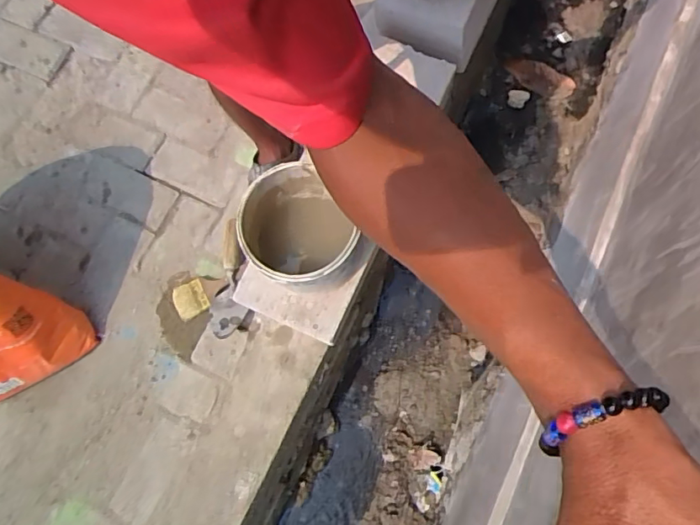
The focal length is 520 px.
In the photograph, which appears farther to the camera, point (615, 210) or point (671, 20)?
point (671, 20)

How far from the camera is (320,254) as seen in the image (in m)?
0.84

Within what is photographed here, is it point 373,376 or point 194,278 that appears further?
point 373,376

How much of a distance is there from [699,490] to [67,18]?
1.40 m

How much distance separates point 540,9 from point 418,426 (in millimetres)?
1234

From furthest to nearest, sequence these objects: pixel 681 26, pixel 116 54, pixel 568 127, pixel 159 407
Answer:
1. pixel 568 127
2. pixel 116 54
3. pixel 159 407
4. pixel 681 26

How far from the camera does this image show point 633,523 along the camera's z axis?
0.19 metres

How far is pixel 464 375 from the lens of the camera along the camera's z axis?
127.7cm

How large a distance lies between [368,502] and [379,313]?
0.45 meters

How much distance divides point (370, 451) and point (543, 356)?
1.10m

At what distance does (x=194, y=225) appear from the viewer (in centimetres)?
108.4

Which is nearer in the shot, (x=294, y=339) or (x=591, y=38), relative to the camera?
(x=294, y=339)

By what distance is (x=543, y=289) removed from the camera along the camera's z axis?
25.6 centimetres

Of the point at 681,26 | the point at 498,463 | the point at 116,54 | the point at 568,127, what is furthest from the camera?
the point at 568,127

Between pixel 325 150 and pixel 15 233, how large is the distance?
0.90 metres

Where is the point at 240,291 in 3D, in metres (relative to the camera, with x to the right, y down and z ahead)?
(-0.187, 0.049, 0.895)

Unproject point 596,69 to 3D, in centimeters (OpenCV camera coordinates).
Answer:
(69.6, -54.4, 147.9)

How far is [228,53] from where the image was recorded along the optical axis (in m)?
0.25

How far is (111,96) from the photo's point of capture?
1157 millimetres

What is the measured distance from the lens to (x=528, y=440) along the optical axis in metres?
0.69

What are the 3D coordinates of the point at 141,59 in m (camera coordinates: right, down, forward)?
(-0.471, -0.459, 1.186)

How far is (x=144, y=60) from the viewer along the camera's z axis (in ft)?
3.89

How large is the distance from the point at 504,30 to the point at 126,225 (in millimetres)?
1156
